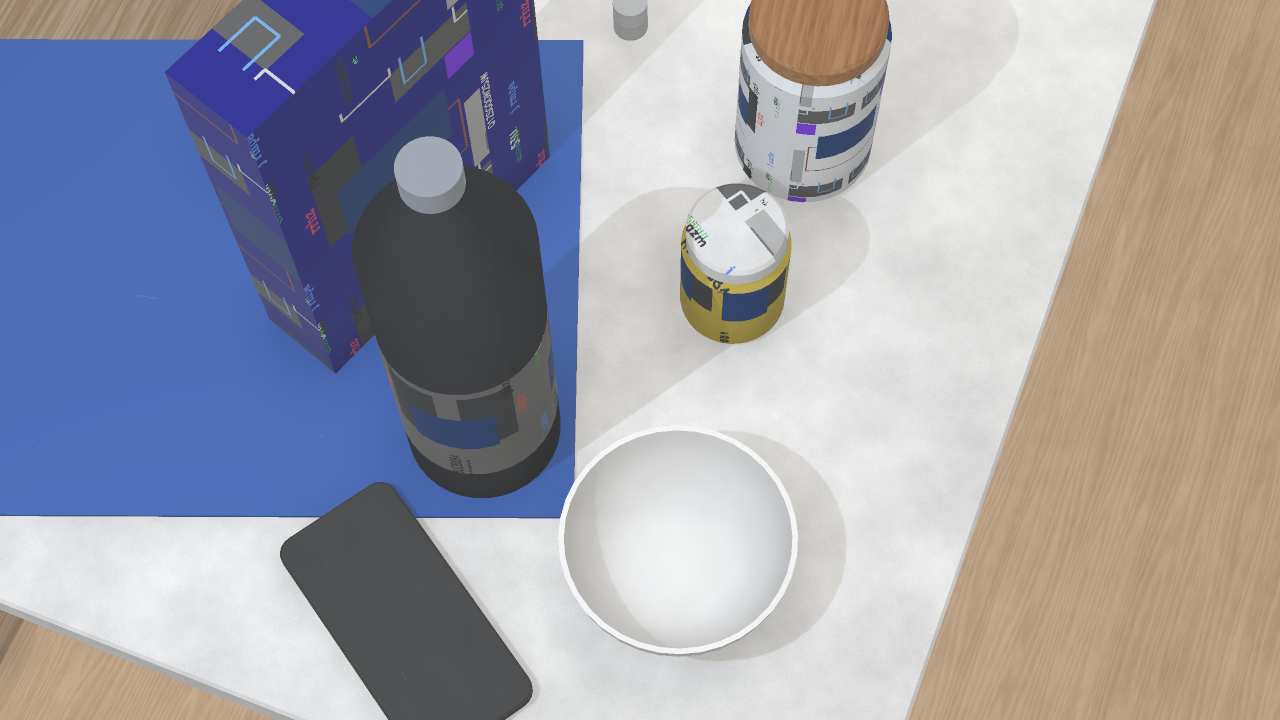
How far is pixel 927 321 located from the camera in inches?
47.60

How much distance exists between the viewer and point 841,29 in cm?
111.5

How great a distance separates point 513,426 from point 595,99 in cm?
27.4

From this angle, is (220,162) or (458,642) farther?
(458,642)

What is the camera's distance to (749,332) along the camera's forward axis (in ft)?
3.892

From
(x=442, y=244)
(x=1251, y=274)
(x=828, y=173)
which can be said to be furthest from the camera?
(x=1251, y=274)

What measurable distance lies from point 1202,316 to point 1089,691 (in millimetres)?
440

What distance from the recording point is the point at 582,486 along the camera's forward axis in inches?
44.06

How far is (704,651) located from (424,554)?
0.568ft

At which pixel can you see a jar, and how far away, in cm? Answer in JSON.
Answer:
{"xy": [810, 93], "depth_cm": 112.1}

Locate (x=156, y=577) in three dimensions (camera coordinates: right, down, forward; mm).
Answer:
(-270, 122, 1152)

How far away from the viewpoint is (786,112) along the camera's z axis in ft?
3.749

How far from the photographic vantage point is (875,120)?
1195 mm

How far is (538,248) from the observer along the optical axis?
968mm

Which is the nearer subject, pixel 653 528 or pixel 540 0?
pixel 653 528

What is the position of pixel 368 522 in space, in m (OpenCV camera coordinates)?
(-0.152, 0.091, 1.152)

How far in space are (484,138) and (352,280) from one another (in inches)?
4.31

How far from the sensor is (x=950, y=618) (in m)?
2.094
